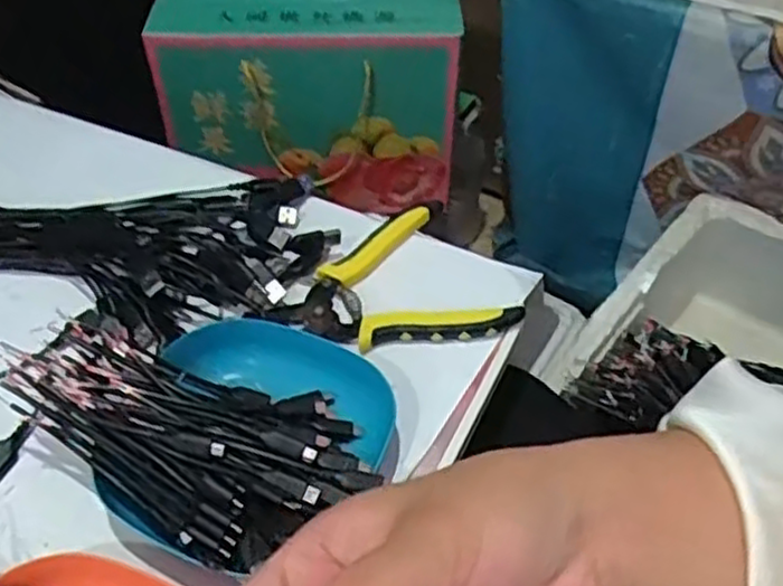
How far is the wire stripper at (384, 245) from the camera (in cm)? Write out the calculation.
Edge pixels: (265, 318), (428, 208)
Actual span ~ 12.4 cm
Apparent span = sqrt((428 - 265)**2 + (318 - 208)**2) = 197 px
Focal length ~ 800 px
Depth = focal length * actual span / apparent span = 800 * 12.4 / 197 = 50.4 cm
